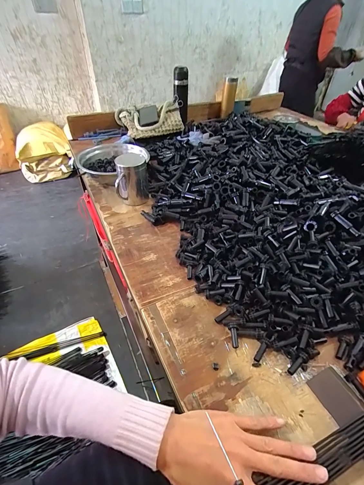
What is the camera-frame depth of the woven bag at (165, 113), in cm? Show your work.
Edge pixels: (116, 122), (179, 112)
Physical size across the line of sight ≈ 26.6 cm
Size in pixels = √((179 - 116)² + (122 - 112)²) = 64 px
Focal length ≈ 250 px
Distance = focal length × physical size / size in pixels = 250 × 26.6 / 64 = 103.9 cm
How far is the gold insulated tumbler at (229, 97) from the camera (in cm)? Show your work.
Edge pixels: (231, 77), (224, 118)
Physical size across the line of sight ≈ 20.5 cm
Size in pixels = √((231 - 224)² + (118 - 77)²) = 42 px
Distance = focal length × physical size / size in pixels = 250 × 20.5 / 42 = 122.0 cm
